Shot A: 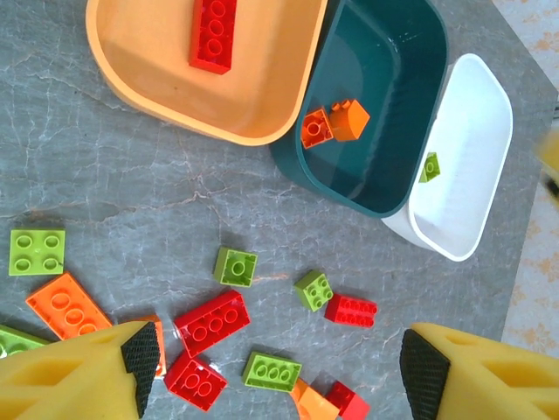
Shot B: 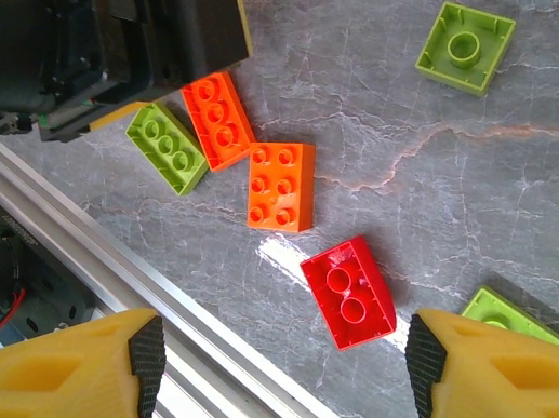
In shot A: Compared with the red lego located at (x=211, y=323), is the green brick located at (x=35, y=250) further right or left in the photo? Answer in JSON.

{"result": "left"}

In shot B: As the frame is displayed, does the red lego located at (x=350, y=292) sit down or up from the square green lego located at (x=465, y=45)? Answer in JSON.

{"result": "down"}

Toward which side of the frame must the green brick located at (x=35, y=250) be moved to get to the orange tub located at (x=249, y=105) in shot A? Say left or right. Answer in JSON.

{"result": "right"}

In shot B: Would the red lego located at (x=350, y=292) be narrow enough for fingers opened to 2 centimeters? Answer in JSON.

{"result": false}

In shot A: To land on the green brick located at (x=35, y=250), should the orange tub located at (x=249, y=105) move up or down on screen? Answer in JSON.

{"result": "down"}

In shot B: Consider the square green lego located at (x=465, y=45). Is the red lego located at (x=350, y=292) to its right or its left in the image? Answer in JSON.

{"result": "left"}

